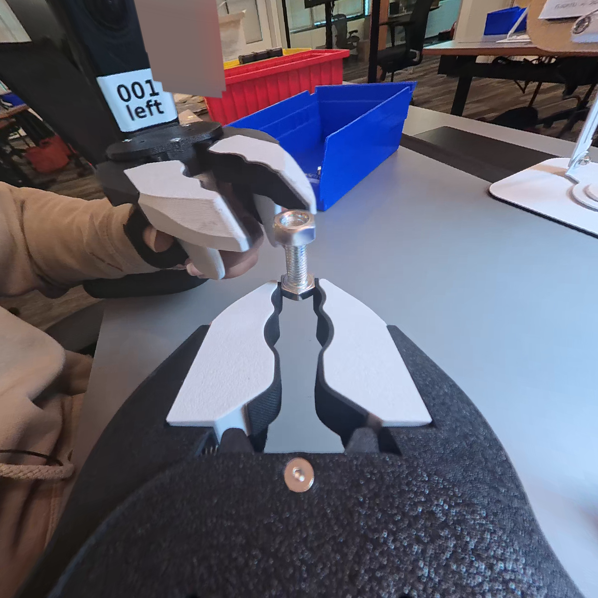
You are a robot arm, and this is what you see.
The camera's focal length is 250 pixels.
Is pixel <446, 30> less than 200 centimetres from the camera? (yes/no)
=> no
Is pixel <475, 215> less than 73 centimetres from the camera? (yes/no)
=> yes
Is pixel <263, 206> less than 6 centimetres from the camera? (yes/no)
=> no
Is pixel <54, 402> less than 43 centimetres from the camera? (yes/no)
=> yes
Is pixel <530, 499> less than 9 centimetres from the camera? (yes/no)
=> no
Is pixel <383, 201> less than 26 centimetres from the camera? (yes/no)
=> no
